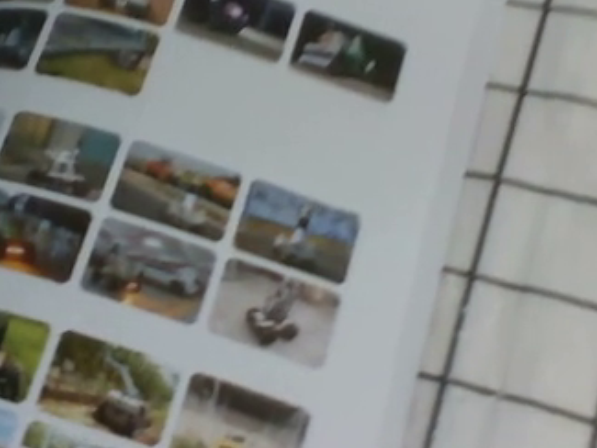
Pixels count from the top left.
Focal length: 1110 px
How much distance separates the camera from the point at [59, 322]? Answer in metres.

About 0.348 m.

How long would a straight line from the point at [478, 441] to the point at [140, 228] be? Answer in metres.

About 0.128 m.

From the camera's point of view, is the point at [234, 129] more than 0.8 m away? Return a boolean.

False

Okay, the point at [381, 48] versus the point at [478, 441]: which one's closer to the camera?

The point at [478, 441].

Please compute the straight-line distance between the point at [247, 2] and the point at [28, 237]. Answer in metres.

About 0.121 m.

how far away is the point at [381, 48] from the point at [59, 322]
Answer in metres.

About 0.156 m.

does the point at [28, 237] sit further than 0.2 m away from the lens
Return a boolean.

True

